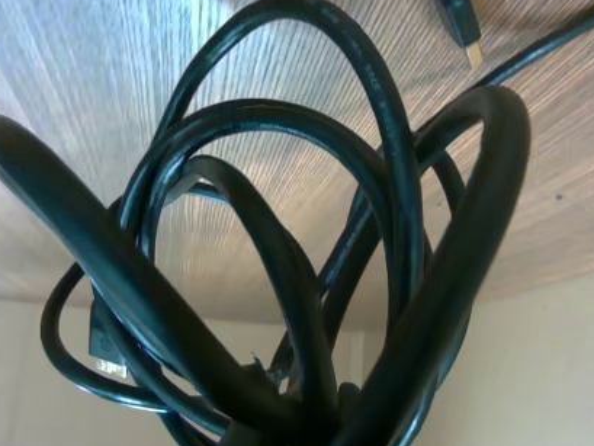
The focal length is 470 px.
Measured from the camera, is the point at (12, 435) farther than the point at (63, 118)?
Yes
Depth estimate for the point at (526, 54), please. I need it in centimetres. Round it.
17
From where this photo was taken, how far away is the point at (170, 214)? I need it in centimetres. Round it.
37
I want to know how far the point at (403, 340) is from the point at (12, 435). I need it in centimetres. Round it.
95
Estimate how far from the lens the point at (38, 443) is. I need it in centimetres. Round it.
80
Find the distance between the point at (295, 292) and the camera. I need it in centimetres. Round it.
9
